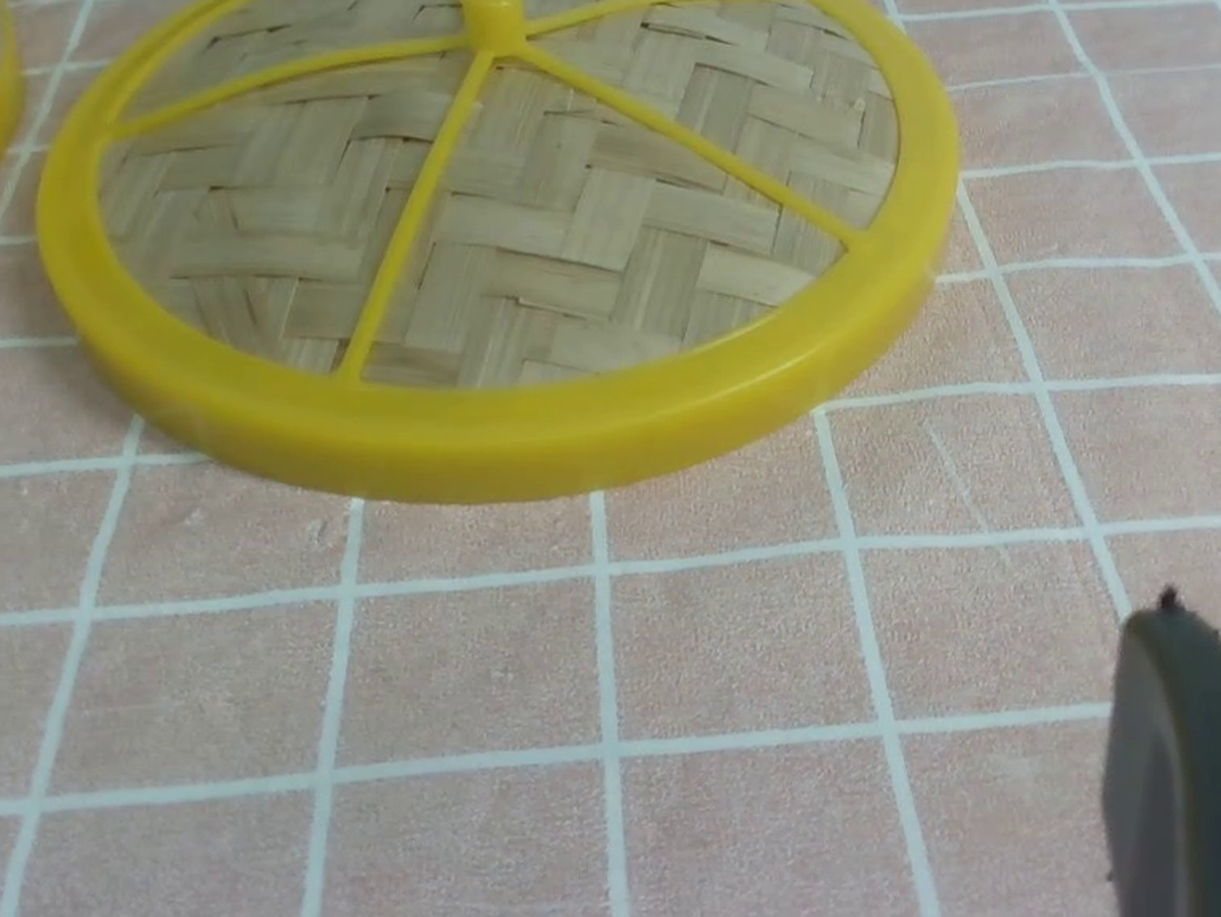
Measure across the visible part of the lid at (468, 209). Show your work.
Real span ~ 20.9 cm
Edges: (42, 225), (950, 193)
Span in the image = sqrt((950 - 42)**2 + (225 - 193)**2) = 909 px
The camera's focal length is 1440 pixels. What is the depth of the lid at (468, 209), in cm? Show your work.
Distance = focal length * real span / span in the image = 1440 * 20.9 / 909 = 33.1 cm
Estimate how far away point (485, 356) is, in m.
0.292
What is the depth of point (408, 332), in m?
0.296
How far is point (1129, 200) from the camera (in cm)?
36.0
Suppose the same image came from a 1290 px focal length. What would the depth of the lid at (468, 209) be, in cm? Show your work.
Distance = focal length * real span / span in the image = 1290 * 20.9 / 909 = 29.7 cm
